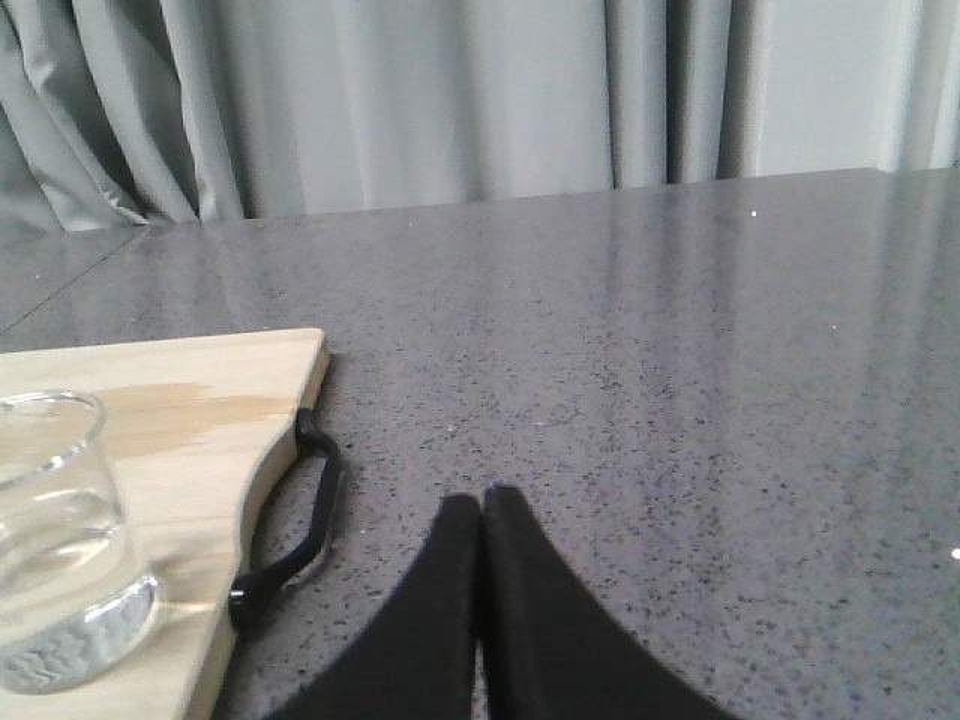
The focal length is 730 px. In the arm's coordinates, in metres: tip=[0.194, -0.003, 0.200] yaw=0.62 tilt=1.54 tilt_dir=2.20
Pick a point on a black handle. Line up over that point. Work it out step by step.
Black handle: at (293, 518)
Spot straight below the gripper: below the image
Offset right in the image ~ -0.079 m
Offset up in the image ~ 0.128 m
Image right, in the arm's axes = (cos(yaw), sin(yaw)) = (cos(0.62), sin(0.62)) = (0.814, 0.581)
Image up, in the arm's axes = (-sin(yaw), cos(yaw)) = (-0.581, 0.814)
Move = offset right * image right + offset up * image up = -0.079 * (0.814, 0.581) + 0.128 * (-0.581, 0.814) = (-0.139, 0.058) m
Goal = tip + move = (0.194, -0.003) + (-0.139, 0.058) = (0.055, 0.055) m
Distance to move = sqrt((-0.139)**2 + 0.058**2) = 0.151 m
Lined up before moving (within 0.02 m)? 0.151 >= 0.02, so no
